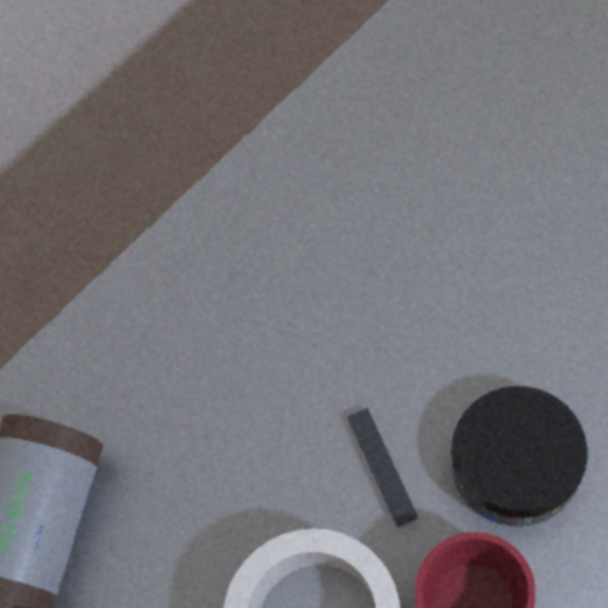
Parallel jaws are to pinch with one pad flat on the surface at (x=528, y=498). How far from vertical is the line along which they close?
~0°
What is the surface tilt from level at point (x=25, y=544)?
~29°
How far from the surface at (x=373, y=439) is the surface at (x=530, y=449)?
~10 cm
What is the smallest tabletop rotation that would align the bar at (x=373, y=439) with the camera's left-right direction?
~67°
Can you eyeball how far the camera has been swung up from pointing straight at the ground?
~22°
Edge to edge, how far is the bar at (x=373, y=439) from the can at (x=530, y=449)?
~3 cm
